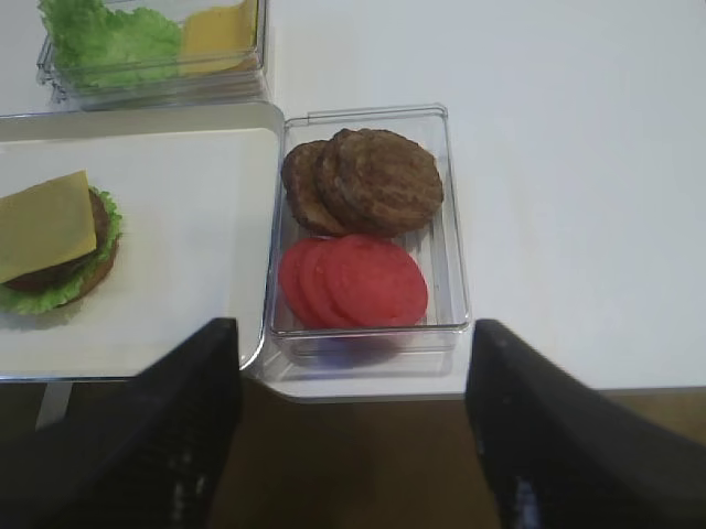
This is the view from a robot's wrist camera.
Operator: Which way should I jog the tool to line it up with the yellow cheese slice @ 47,228, left or right?
Robot: Left
Operator: how far do the fingers have to go forward to get to the yellow cheese slice @ 47,228
Robot: 284 mm
